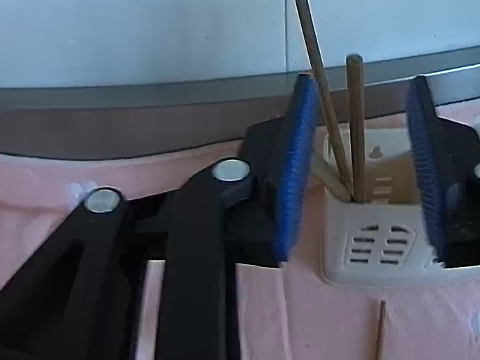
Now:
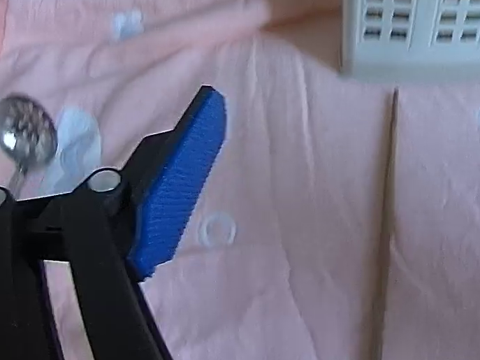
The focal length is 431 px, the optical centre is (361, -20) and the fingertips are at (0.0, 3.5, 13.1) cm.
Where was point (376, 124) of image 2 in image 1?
[361, 339]
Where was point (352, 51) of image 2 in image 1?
[336, 268]
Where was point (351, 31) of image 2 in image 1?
[335, 256]
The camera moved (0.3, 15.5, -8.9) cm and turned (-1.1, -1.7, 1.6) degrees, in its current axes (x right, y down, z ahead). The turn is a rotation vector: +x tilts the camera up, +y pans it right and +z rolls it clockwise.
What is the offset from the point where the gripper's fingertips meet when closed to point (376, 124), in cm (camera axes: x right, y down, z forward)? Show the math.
Same point in image 1: (361, 339)
Lens distortion: too large to triangulate
Depth by eye ≈ 33.7 cm
Right of the camera ≈ 1.2 cm
Down from the camera ≈ 11.7 cm
Offset = (right, down, depth) - fingertips = (1.2, 11.7, 33.7) - (0.0, 3.5, 13.1) = (1.2, 8.2, 20.6) cm
If I closed now, would that point be between the fingertips? no
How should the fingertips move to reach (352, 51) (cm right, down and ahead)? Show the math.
Same point in image 1: (336, 268)
Lens distortion: too large to triangulate
Depth by eye ≈ 37.1 cm
Right of the camera = (x - centre x) × depth / focal length = (352 - 361) × 37.1 / 431 = -0.8 cm
Down from the camera = (y - centre y) × depth / focal length = (51 - (-20)) × 37.1 / 431 = 6.1 cm
Offset = (right, down, depth) - fingertips = (-0.8, 6.1, 37.1) - (0.0, 3.5, 13.1) = (-0.8, 2.6, 24.0) cm
If I closed now, would that point be between the fingertips? no
